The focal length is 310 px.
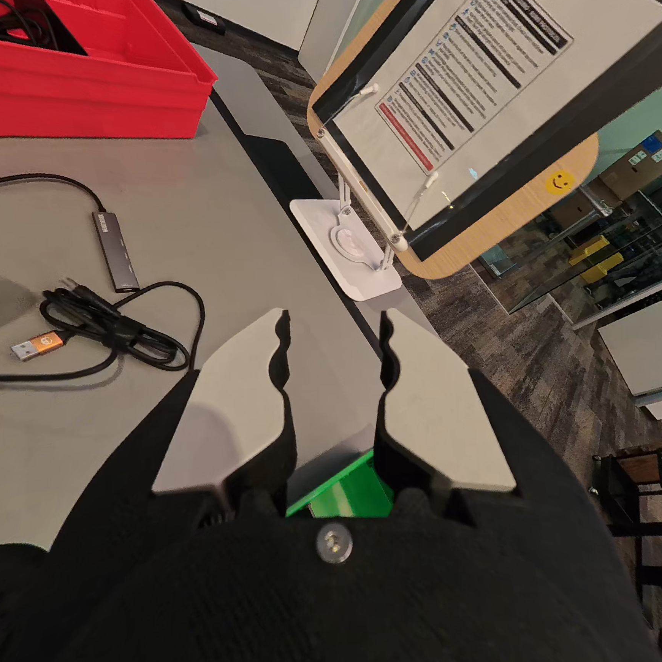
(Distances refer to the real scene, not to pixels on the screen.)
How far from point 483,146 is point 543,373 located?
2.564 meters

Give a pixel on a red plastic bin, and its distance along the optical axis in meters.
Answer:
[92, 83], 0.347 meters

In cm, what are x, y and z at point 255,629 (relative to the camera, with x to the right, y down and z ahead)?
(-1.0, 4.0, 4.2)

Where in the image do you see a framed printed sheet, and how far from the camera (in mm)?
[487, 94], 344 mm

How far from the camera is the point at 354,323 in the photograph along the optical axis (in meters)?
0.488

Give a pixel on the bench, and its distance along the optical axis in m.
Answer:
(195, 185), 0.455 m

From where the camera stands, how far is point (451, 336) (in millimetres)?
1953

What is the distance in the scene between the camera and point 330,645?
40 millimetres

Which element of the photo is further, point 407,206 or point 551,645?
point 407,206

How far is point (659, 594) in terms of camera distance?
1713 mm

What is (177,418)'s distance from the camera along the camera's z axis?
78 millimetres

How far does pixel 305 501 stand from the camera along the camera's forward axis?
22.1 centimetres

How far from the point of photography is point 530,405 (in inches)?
79.81

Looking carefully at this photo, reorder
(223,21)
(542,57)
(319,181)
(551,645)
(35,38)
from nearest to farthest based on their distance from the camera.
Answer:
1. (551,645)
2. (542,57)
3. (35,38)
4. (319,181)
5. (223,21)

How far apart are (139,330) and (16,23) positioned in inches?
15.97

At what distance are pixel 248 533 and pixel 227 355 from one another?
58mm

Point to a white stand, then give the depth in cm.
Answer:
(349, 256), 55.2 cm

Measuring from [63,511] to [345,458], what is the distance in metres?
0.253

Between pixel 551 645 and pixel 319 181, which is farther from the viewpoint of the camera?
pixel 319 181

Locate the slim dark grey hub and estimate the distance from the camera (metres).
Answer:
[115, 250], 0.341 metres

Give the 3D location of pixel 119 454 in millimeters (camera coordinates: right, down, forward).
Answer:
(-47, 28, 70)

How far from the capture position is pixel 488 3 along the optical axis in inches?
13.09
